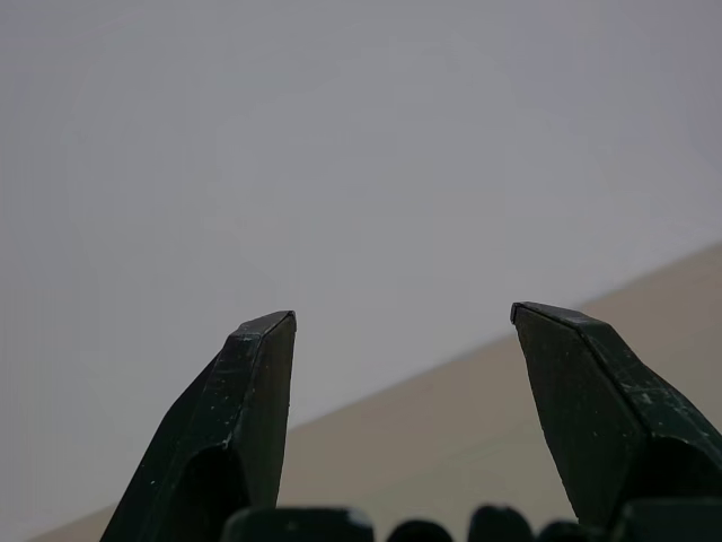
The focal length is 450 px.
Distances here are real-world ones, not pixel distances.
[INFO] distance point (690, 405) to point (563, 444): 2.4 cm.
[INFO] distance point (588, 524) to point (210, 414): 6.3 cm.
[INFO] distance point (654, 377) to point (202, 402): 6.7 cm.
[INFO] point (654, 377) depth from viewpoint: 6.6 cm.
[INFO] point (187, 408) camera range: 6.5 cm.
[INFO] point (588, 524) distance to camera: 7.2 cm.
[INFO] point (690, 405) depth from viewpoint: 6.2 cm.
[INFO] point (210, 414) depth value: 6.3 cm.
